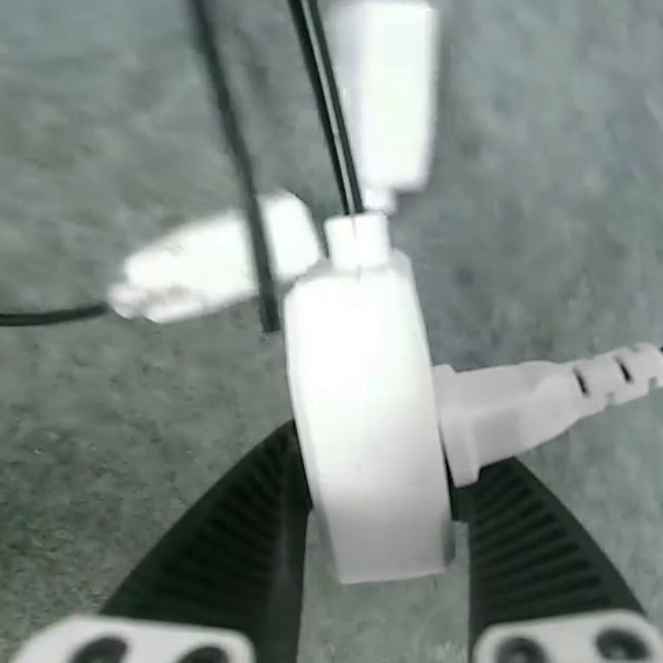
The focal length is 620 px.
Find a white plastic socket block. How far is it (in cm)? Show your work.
Position in the image: (358, 358)
Opposite edges: (337, 220), (389, 579)
Apparent span = sqrt((389 - 337)**2 + (579 - 220)**2) = 363 px
Physical span ~ 6.5 cm
Depth = focal length * physical span / apparent span = 620 * 6.5 / 363 = 11.1 cm
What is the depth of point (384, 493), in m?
0.110
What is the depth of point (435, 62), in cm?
19.6
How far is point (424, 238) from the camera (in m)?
0.212
